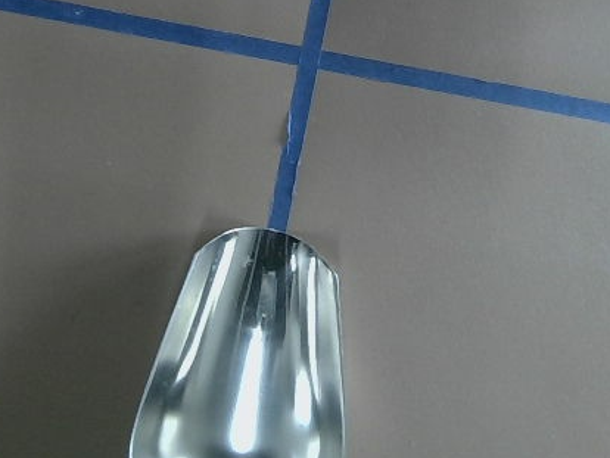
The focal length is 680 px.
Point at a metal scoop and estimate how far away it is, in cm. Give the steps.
Location: (242, 414)
Edges: (153, 363), (339, 363)
Size in the image = 339 − 153 = 186 px
Actual size ≈ 8.8 cm
Depth = focal length × actual size ÷ size in the image = 680 × 8.8 ÷ 186 = 32.2 cm
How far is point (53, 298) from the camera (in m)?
0.343
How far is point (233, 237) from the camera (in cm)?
33.5
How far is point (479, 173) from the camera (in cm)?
34.7
